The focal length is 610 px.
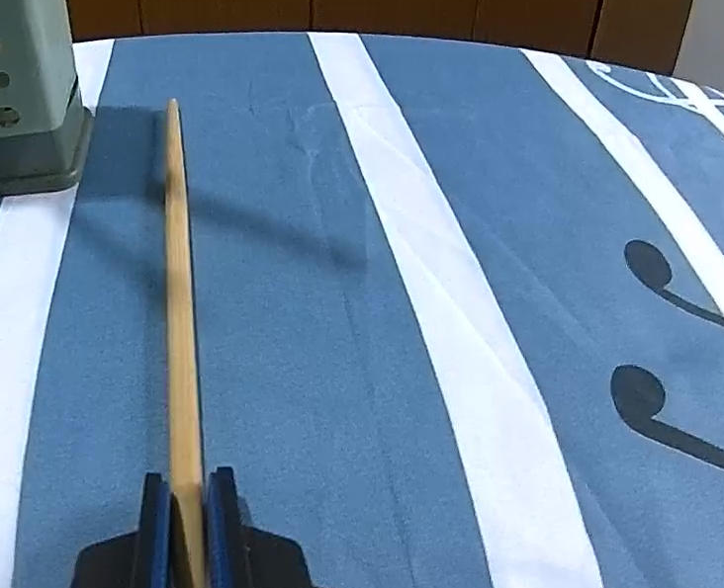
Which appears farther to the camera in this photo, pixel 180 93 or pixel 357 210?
pixel 180 93

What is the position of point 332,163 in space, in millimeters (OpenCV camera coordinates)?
(-10, -48, 224)

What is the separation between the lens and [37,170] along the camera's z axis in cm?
18.8

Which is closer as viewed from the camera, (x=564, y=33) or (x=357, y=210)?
(x=357, y=210)

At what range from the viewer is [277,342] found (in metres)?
0.159

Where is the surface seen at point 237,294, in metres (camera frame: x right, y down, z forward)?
(-0.035, 0.000, 0.170)

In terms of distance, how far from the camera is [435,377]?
160 millimetres

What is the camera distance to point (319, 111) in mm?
252

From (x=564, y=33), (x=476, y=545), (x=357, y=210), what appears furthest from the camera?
(x=564, y=33)

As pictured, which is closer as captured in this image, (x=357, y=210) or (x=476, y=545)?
(x=476, y=545)

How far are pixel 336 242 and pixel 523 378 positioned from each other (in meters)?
0.071

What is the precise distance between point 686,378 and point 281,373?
13.0 cm

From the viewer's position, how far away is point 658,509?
0.463 feet

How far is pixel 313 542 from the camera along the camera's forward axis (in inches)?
4.82

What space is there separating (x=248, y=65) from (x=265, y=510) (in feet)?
0.722

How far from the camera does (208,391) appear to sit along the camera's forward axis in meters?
0.145

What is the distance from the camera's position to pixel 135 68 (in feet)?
0.865

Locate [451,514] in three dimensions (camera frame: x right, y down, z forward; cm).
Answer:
(2.2, 4.9, 13.2)

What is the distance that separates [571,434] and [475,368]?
1.27 inches

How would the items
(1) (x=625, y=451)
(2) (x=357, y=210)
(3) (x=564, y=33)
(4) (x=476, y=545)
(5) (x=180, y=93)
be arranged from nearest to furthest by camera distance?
(4) (x=476, y=545)
(1) (x=625, y=451)
(2) (x=357, y=210)
(5) (x=180, y=93)
(3) (x=564, y=33)

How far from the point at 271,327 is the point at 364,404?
0.034 m

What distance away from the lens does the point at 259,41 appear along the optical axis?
298 millimetres

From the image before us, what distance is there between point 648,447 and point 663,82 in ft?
1.038
